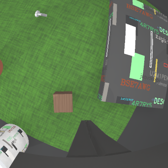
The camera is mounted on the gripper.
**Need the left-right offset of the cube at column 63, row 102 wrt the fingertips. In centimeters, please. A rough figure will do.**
left: 3 cm

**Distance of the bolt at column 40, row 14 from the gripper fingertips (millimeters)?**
about 212 mm

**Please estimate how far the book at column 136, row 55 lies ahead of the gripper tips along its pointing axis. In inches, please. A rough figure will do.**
about 3 in

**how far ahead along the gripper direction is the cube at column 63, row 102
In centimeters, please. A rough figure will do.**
about 6 cm

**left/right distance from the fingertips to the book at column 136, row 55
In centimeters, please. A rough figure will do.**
right: 10 cm

